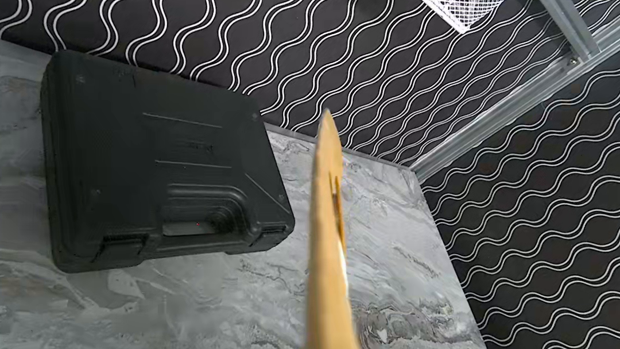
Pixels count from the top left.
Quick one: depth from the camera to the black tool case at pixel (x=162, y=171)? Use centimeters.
Approx. 35.7 cm

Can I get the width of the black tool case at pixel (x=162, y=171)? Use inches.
Approx. 8.7 in

